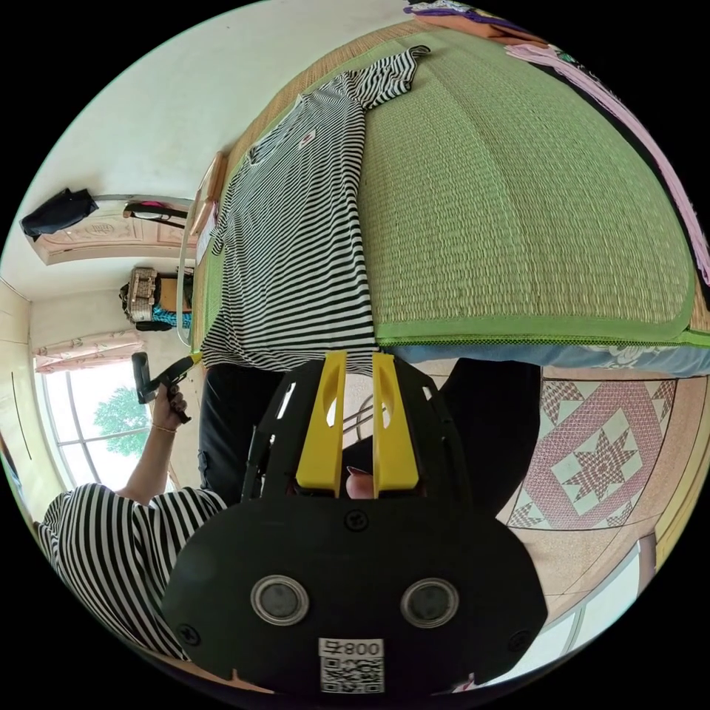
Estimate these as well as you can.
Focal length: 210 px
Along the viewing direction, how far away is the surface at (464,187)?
approx. 16.3 centimeters
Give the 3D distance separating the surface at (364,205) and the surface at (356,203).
approx. 1.2 centimeters
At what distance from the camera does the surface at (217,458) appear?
approx. 43.7 centimeters
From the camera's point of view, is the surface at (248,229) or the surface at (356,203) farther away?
the surface at (248,229)
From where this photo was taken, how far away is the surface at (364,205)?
approx. 24.7 centimeters
